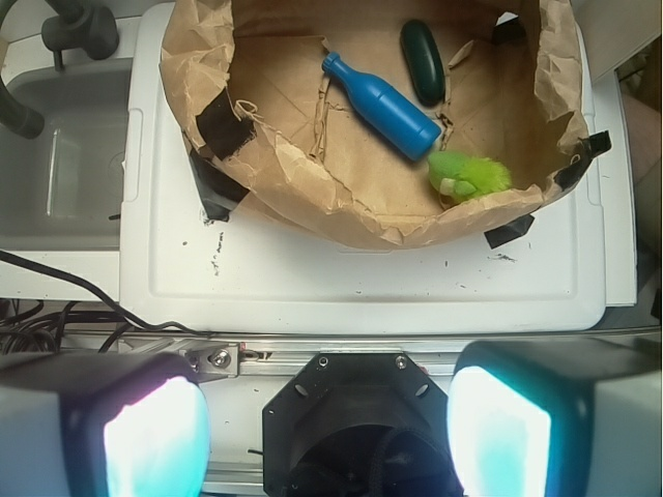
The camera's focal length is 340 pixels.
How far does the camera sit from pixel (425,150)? 260 millimeters
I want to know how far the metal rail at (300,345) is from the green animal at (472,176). 183 millimeters
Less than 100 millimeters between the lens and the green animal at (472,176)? no
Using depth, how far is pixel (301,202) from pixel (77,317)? 269 millimeters
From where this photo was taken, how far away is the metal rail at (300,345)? 279 millimeters
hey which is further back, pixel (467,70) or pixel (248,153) pixel (467,70)
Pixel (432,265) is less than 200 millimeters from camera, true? no
